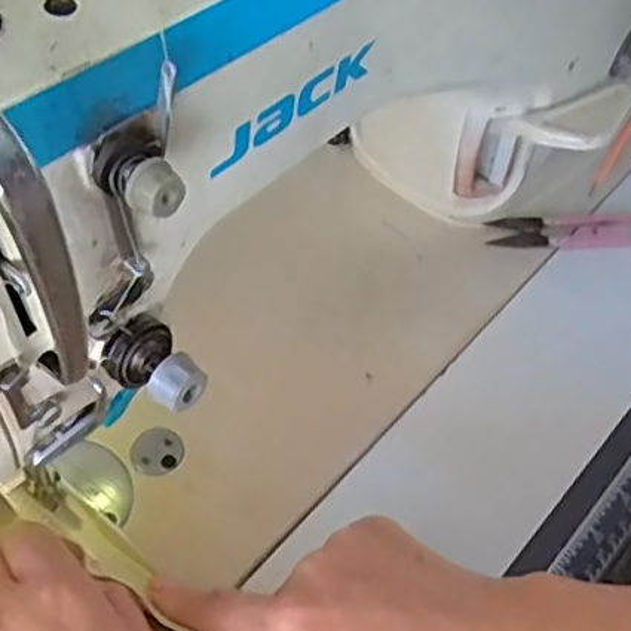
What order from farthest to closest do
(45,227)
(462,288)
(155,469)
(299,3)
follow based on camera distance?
(462,288) > (155,469) > (299,3) > (45,227)

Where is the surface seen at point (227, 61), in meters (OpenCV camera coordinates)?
(-0.025, -0.073, 0.249)

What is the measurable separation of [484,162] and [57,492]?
28.0 centimetres

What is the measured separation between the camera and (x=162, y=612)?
33.7 cm

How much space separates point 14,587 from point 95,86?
176 millimetres

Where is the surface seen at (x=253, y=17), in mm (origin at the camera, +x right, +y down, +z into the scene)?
(-18, -86, 249)

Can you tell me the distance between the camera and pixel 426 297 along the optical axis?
0.460 meters

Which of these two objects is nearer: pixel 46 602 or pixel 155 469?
pixel 46 602

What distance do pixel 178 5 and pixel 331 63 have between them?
0.067 m

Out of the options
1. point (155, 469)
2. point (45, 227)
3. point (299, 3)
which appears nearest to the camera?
point (45, 227)

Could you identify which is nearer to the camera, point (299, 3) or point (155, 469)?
point (299, 3)

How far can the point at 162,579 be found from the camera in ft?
1.157

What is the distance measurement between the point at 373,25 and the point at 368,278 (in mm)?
198

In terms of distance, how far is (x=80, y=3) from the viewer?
232 millimetres

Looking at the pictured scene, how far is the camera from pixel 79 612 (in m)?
0.283

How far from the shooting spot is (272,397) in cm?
42.4

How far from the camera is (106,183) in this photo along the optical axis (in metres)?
0.224

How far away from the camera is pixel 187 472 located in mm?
389

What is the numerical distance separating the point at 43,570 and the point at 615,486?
25.6cm

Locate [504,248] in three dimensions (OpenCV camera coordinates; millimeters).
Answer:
(105, -37, 477)

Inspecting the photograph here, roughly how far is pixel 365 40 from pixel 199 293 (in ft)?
0.730

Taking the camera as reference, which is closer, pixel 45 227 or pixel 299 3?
pixel 45 227

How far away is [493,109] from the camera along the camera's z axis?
0.407 meters
